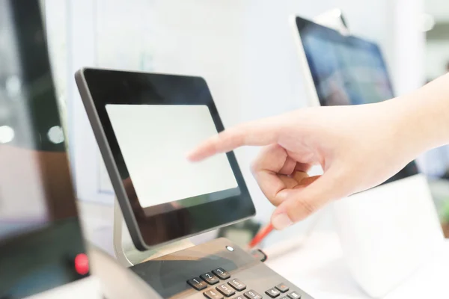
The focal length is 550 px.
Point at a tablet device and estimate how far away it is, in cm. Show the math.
Location: (159, 154)
Opposite edges: (110, 70), (209, 229)
Apparent size = sqrt((209 - 110)^2 + (229 - 70)^2) = 187 px
Physical size: about 15.0 cm
Depth = focal length * physical size / apparent size = 550 * 15.0 / 187 = 44.1 cm
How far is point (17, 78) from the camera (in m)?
0.363
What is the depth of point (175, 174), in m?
0.452
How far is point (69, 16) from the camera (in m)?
0.583
